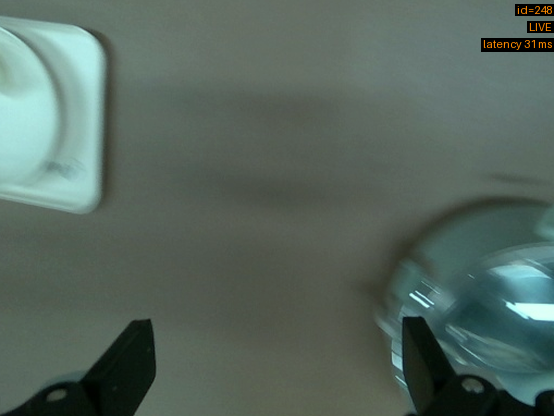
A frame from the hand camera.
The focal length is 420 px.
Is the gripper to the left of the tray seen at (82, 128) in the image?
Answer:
no
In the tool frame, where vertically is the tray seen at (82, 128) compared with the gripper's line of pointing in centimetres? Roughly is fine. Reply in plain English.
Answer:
Looks like 7 cm up.
